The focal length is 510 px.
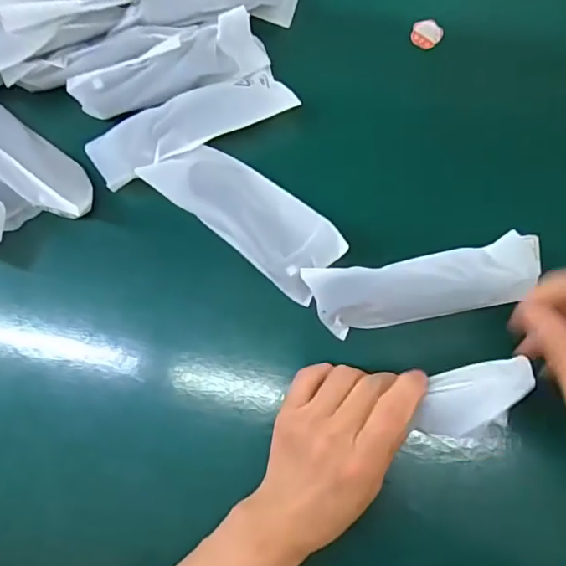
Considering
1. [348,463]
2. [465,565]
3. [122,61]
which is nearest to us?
[348,463]

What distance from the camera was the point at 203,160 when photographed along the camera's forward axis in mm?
368

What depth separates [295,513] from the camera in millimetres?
293

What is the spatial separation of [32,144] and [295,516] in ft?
1.058

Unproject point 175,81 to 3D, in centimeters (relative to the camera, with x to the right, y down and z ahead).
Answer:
(-8.3, -15.6, 39.5)

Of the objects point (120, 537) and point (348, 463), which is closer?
point (348, 463)

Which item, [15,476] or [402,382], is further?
[15,476]

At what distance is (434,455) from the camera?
0.354 meters

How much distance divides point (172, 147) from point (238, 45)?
0.095 m

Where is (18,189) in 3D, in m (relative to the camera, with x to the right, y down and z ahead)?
(-0.196, -0.069, 0.378)

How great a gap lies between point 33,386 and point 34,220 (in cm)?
12.7

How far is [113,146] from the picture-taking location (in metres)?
0.370

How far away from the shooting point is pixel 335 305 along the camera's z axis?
0.350 meters

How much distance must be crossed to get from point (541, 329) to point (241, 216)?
0.207 metres

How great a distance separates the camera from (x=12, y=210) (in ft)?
1.266

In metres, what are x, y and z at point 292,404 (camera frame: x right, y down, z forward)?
(0.006, 0.076, 0.320)

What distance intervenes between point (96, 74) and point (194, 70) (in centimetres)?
7.3

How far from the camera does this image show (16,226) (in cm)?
39.5

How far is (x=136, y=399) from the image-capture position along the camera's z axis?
374mm

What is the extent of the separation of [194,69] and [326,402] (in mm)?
268

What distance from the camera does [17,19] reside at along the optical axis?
36.1cm

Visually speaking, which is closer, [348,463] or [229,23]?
[348,463]

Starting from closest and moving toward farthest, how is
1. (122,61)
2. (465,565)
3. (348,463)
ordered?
(348,463) → (465,565) → (122,61)
